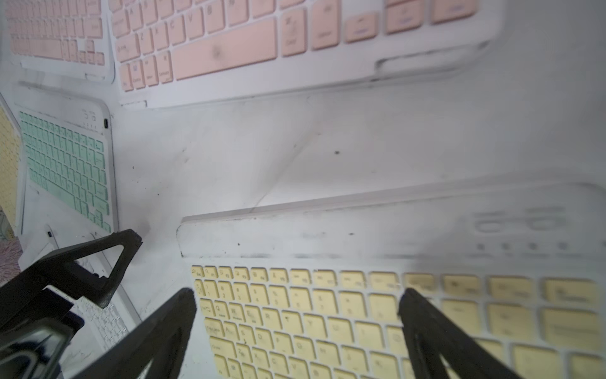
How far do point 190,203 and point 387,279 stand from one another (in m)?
0.154

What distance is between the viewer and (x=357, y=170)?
0.114 m

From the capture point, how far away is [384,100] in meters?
0.102

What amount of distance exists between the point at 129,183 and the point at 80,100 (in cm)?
10.1

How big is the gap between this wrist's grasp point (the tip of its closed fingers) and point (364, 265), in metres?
0.047

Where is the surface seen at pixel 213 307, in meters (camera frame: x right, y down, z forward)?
(-0.073, 0.103, 0.187)

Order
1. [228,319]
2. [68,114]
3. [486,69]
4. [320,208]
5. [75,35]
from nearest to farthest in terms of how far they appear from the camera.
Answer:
[486,69]
[320,208]
[228,319]
[75,35]
[68,114]

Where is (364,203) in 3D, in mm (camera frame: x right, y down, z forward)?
(37, 11, 115)

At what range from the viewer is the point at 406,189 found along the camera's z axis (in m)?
0.105

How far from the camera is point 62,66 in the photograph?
9.04 inches

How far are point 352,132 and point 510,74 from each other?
63 mm

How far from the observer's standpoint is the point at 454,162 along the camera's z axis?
95 mm

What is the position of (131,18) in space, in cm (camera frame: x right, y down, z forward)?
(-12.4, -11.4, 15.9)

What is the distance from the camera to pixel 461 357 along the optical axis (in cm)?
6.2

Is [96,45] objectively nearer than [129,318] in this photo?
Yes

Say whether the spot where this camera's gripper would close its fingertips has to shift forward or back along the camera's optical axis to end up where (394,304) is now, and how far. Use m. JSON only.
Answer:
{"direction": "forward", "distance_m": 0.021}

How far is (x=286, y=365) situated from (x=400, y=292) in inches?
4.17

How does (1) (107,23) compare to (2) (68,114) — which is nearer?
(1) (107,23)

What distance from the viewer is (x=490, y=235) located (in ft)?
0.307

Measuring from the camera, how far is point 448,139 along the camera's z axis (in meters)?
0.094

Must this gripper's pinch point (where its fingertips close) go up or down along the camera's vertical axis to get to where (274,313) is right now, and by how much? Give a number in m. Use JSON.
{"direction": "down", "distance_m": 0.040}

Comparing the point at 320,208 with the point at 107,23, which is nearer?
the point at 320,208

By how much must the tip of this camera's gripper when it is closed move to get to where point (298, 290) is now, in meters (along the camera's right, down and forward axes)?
(0.001, 0.017, 0.048)

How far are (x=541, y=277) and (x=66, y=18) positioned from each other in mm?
404

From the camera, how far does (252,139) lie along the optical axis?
0.454 feet

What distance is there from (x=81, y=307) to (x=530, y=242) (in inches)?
20.35

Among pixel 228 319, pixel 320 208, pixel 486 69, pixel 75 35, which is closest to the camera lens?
pixel 486 69
